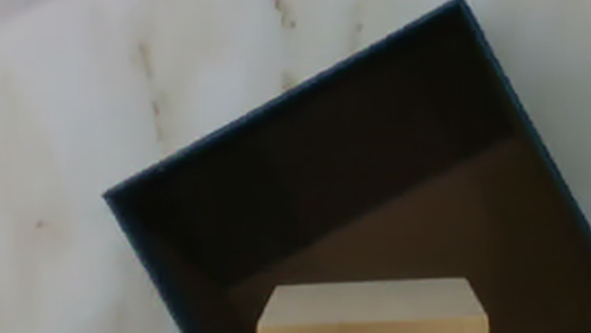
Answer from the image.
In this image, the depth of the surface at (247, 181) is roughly 42.1 centimetres.
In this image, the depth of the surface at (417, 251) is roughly 41.9 centimetres.
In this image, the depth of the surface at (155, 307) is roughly 43.4 centimetres.
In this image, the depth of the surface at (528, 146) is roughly 40.9 centimetres.
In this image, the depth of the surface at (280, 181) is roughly 42.0 centimetres.
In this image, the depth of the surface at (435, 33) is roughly 40.3 centimetres.
